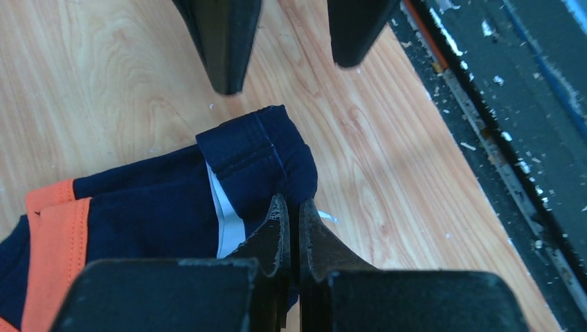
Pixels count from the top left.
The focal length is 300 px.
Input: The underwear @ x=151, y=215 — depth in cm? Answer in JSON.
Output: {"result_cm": 14.0}
